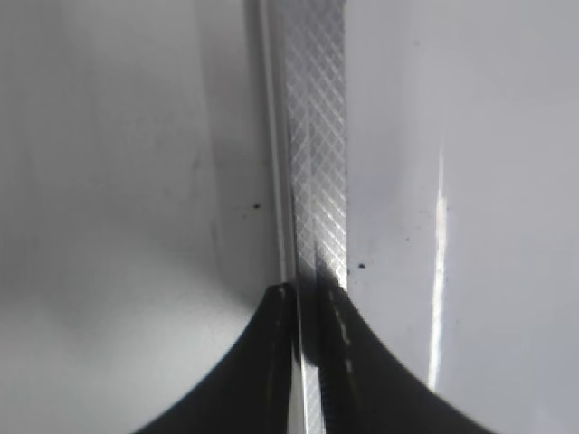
How far apart, point to point, are point (146, 212) and point (174, 380)? In cm, please. Round it. 5
Quick check: how far is point (506, 381) from point (381, 417)? In cm, please. Round it. 13
Which sits in front relative to the camera, point (227, 180) or point (506, 381)? point (227, 180)
Based on this photo, what's the distance between point (227, 180) and point (506, 334)? In cm, please. Round it. 11
Guess how far point (489, 222) is from the lens. In cm, please. Round it. 14
From this vantage point, how far off is point (146, 212)? In cm, please. Round it. 11
